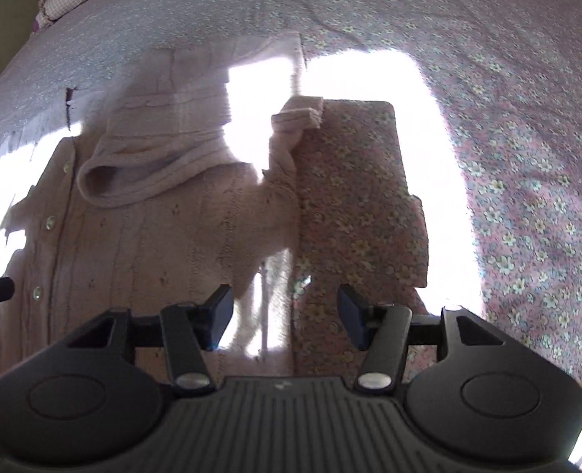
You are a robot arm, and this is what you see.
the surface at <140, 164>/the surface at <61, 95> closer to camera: surface at <140, 164>
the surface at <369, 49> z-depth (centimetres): 23.3
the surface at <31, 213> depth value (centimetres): 23.0
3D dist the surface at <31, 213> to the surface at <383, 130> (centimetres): 33.1
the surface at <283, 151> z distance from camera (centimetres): 20.6
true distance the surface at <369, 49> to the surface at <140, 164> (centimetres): 21.8
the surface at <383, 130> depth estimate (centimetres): 20.9
